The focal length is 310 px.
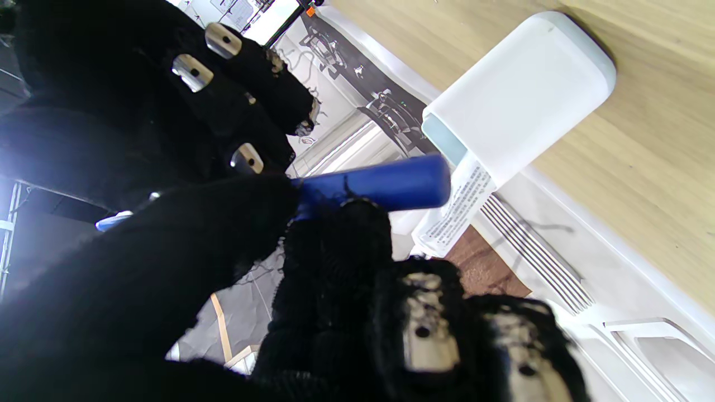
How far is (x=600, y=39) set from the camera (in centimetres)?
21.3

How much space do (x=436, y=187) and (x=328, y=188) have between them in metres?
0.034

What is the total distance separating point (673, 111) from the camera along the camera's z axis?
203 millimetres

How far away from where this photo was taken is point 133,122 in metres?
0.124

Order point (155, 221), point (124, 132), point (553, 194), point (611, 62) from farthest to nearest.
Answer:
point (553, 194) → point (611, 62) → point (124, 132) → point (155, 221)

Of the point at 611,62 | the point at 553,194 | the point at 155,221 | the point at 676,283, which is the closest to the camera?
the point at 155,221

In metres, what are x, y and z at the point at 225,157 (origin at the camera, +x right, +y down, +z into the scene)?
(-0.056, -0.025, 0.138)

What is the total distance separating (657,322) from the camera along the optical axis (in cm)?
38.8

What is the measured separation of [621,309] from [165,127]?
0.553m

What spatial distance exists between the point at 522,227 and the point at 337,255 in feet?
1.597

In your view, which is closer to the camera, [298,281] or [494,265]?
[298,281]

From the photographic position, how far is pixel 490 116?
232 mm

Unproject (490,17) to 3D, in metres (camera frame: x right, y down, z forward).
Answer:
(0.139, -0.195, 0.301)

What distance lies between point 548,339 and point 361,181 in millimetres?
60

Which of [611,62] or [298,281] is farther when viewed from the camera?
[611,62]

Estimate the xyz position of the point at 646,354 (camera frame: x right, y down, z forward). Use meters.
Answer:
(0.384, 0.184, 0.388)

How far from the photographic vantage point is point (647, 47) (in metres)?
0.186

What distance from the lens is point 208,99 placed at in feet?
0.418

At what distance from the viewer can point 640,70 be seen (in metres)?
0.203

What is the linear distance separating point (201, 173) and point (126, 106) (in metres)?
0.038

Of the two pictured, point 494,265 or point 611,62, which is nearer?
point 611,62

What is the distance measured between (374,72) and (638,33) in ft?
2.184

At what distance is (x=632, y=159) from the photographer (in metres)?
0.274
